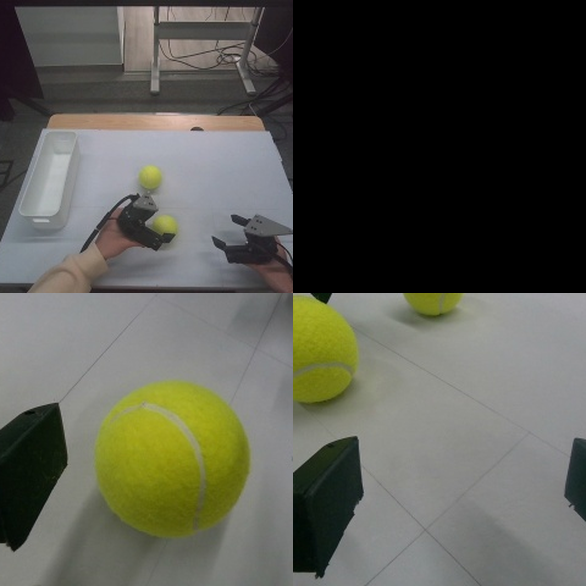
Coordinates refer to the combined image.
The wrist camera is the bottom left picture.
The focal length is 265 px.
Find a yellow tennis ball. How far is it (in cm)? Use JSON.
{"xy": [173, 458], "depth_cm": 8.6}
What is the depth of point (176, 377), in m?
0.181
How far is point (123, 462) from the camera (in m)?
0.089
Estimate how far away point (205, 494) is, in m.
0.090
